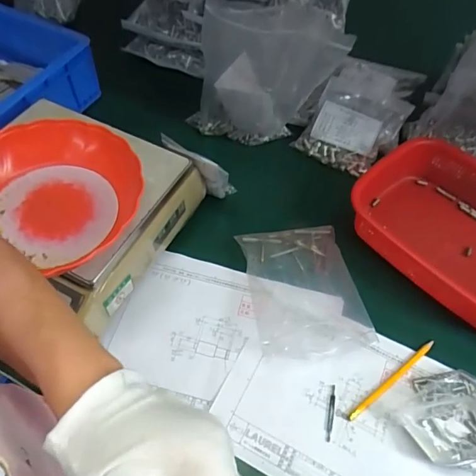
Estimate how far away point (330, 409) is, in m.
0.482
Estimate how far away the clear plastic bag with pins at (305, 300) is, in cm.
56.7
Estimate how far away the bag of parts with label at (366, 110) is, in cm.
74.6
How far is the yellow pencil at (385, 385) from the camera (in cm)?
50.8
